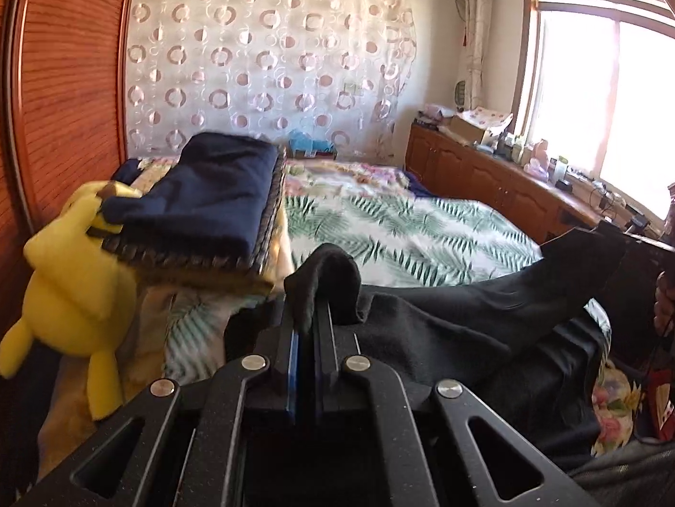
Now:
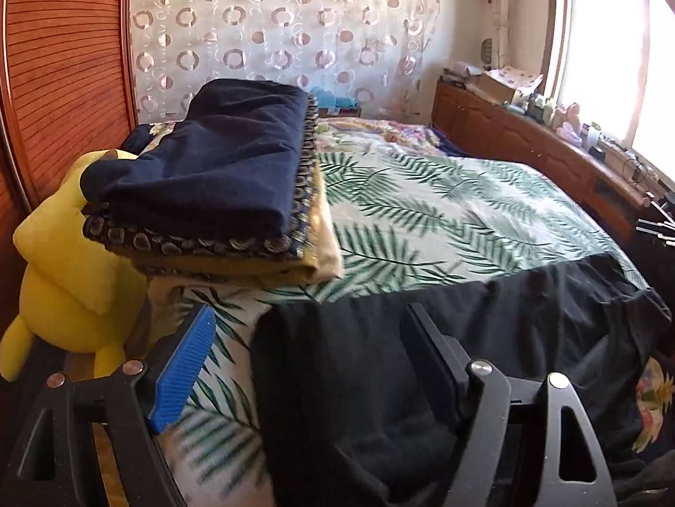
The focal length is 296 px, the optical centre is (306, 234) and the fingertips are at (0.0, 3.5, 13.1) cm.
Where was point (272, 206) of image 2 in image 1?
[243, 236]
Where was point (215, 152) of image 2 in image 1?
[203, 194]
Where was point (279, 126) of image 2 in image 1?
[251, 176]
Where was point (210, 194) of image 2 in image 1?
[199, 226]
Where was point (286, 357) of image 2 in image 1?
[249, 342]
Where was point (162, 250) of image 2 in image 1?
[163, 265]
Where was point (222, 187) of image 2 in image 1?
[208, 222]
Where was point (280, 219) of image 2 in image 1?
[248, 246]
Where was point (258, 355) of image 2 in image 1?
[229, 341]
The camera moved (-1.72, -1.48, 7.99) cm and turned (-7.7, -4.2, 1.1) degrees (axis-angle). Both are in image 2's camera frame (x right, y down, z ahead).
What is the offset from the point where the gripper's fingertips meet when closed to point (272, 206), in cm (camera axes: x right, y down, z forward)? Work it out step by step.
In image 1: (243, 236)
Lens distortion: small
Without the rotation = (243, 236) rotated by (7.7, 4.2, -1.1) degrees = (265, 197)
Disparity in y = 197 − 206 = -9 px, too small to triangulate
Depth ≈ 17.5 cm
Right of the camera = (x − centre x) × depth / focal length = (272 − 306) × 17.5 / 296 = -2.0 cm
Down from the camera = (y − centre y) × depth / focal length = (206 − 234) × 17.5 / 296 = -1.7 cm
Offset = (right, down, depth) − fingertips = (-2.0, -1.7, 17.5) − (0.0, 3.5, 13.1) = (-2.0, -5.2, 4.4) cm
Between the fingers? no
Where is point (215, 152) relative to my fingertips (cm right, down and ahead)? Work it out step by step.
In image 1: (203, 194)
Lens distortion: small
Without the rotation = (203, 194) rotated by (7.7, 4.2, -1.1) degrees = (223, 156)
Disparity in x = 223 − 215 = 8 px, too small to triangulate
Depth ≈ 22.8 cm
Right of the camera ≈ -7.5 cm
Down from the camera ≈ -6.7 cm
Offset = (right, down, depth) − fingertips = (-7.5, -6.7, 22.8) − (0.0, 3.5, 13.1) = (-7.5, -10.2, 9.7) cm
Between the fingers? no
